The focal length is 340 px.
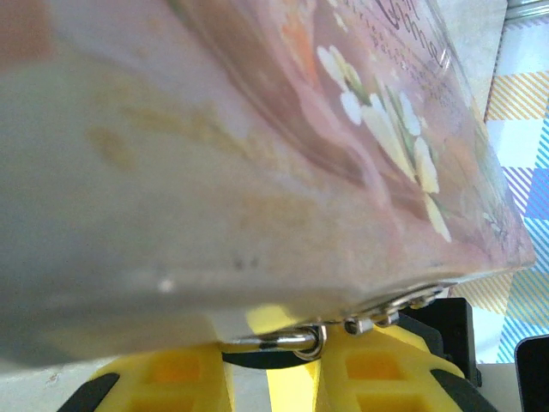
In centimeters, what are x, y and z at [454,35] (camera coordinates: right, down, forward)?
(23.9, -22.2, 43.2)

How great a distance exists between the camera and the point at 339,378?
63mm

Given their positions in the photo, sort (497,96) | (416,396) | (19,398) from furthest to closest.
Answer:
1. (497,96)
2. (19,398)
3. (416,396)

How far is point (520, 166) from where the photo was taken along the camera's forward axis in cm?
59.7

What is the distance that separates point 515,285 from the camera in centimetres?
57.6

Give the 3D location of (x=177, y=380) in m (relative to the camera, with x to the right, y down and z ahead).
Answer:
(-0.017, 0.033, 0.063)

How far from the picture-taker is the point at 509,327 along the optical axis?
0.572 metres

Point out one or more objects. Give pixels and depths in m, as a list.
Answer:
- silvery shackle (287, 341): 0.077 m

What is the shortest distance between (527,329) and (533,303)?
0.044 meters

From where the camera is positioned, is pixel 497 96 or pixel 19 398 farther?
pixel 497 96

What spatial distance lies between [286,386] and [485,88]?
0.630 meters

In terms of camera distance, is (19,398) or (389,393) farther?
(19,398)

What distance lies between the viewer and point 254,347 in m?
0.074

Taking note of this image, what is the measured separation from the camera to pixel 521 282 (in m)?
0.570

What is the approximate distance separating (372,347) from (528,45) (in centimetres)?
78.1

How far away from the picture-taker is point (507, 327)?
1.884 ft

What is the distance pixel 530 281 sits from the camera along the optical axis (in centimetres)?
56.3
